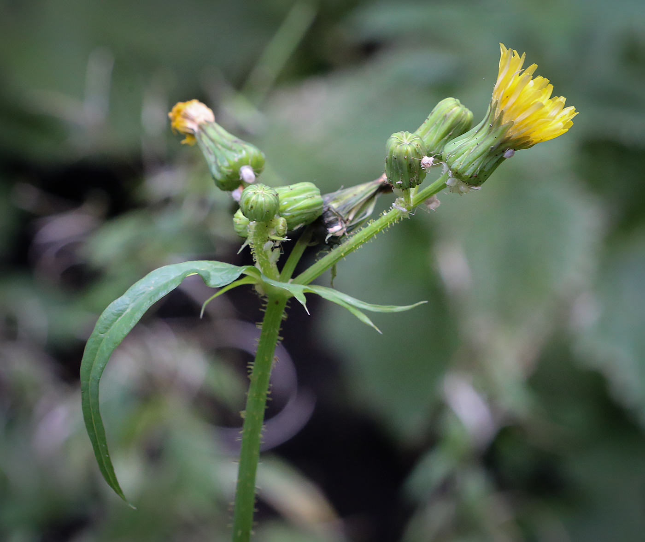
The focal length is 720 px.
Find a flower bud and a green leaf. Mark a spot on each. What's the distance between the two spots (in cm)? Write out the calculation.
Flower bud: at (217, 145), depth ≈ 11.0 cm
Green leaf: at (121, 327), depth ≈ 8.8 cm
Difference in the image plane ≈ 2.7 cm
Depth difference = 11.0 - 8.8 = 2.2 cm
Straight-line distance = √(difference in the image plane² + depth difference²) = √(2.7² + 2.2²) = 3.5 cm
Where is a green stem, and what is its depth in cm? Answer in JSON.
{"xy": [367, 233], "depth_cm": 9.5}
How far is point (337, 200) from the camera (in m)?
0.103
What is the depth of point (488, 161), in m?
0.097
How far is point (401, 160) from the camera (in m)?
0.093
